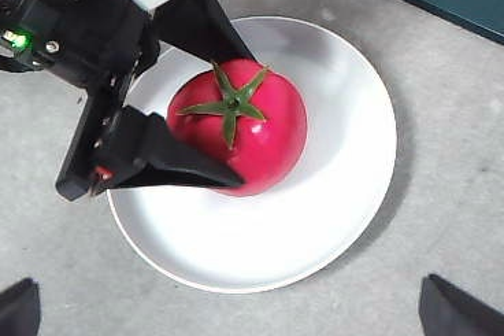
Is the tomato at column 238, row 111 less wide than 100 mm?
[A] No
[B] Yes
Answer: B
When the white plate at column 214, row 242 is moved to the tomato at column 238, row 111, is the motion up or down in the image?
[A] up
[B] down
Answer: A
